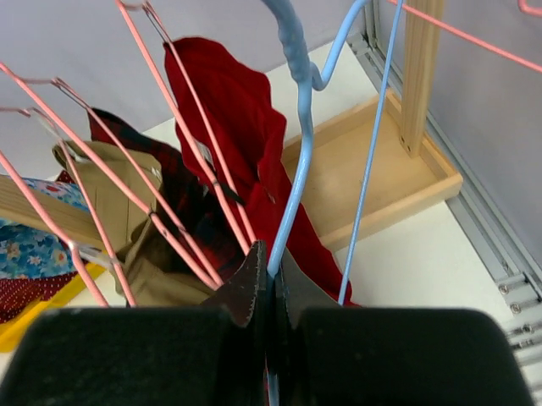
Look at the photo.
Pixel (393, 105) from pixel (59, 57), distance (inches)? 27.0 in
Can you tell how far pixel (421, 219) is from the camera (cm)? 57.5 cm
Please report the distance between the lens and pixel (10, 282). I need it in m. 0.669 m
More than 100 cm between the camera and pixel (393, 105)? no
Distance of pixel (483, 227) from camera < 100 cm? yes
